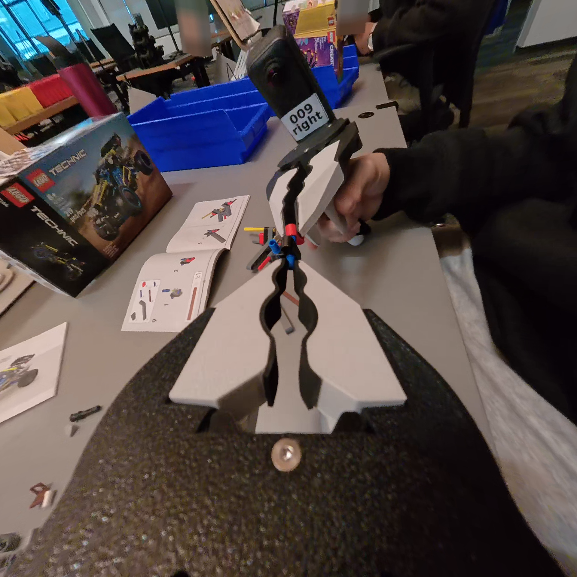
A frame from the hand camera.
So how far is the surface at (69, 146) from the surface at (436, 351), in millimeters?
approx. 482 mm

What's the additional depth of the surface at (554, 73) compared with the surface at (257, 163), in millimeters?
approx. 1717 mm

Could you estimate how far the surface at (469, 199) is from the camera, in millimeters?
approx. 264 mm

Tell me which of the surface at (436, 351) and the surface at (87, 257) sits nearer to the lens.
the surface at (436, 351)

